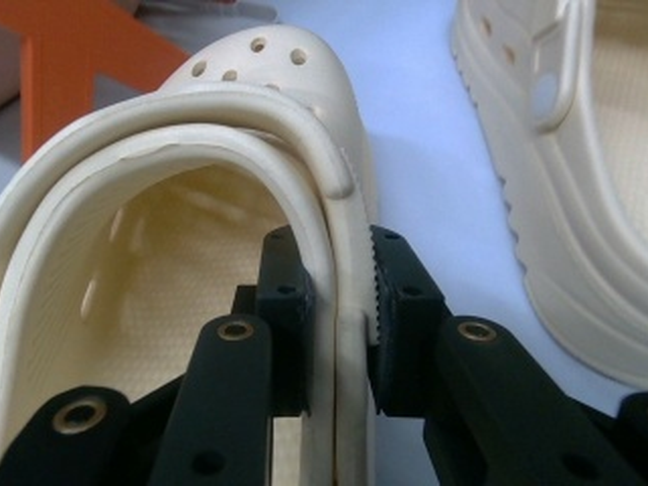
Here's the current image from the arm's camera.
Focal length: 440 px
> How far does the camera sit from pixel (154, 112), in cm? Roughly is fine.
approximately 9 cm
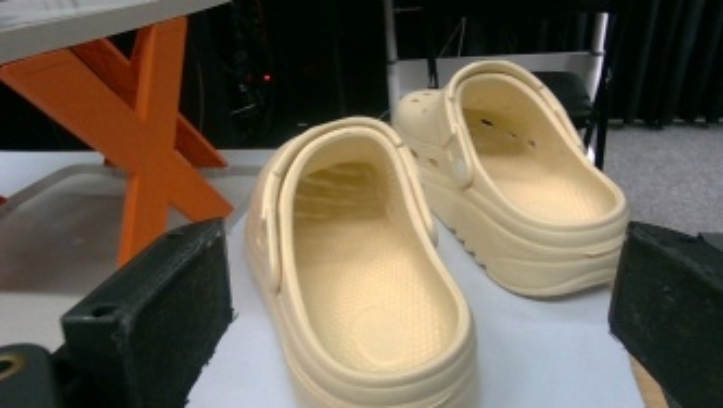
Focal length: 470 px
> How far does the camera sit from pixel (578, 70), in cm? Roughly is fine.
approximately 171 cm
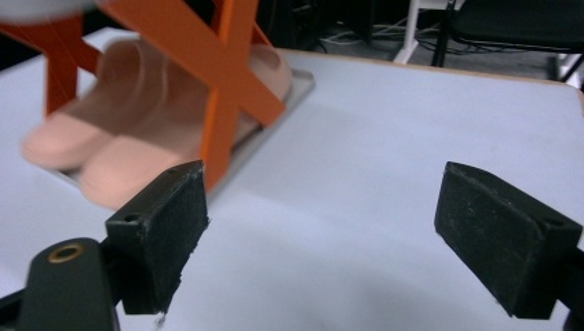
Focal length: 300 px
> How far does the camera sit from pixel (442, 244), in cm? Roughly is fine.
approximately 21 cm
